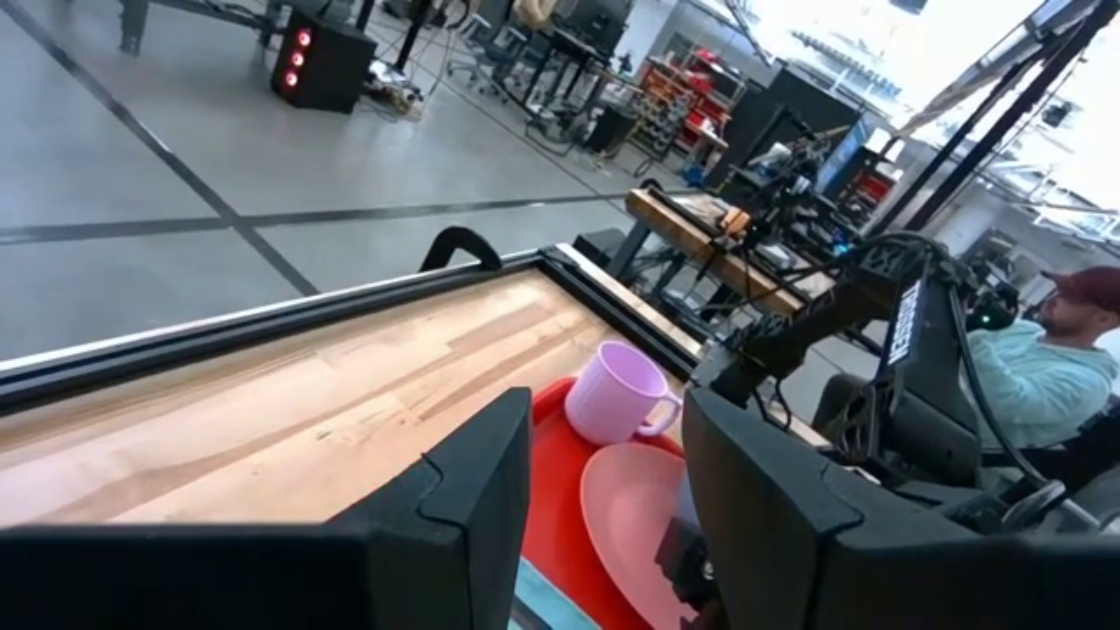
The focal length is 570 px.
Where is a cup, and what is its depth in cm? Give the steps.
Position in the image: (616, 392)
Endpoints: (594, 443), (651, 362)
Size in the image = √((651 − 594)² + (443 − 362)²) = 99 px
Actual size ≈ 10.9 cm
Depth = focal length × actual size ÷ size in the image = 570 × 10.9 ÷ 99 = 62.8 cm
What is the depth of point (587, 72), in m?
5.502
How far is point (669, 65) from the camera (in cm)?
529.5
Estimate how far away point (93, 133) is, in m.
2.074
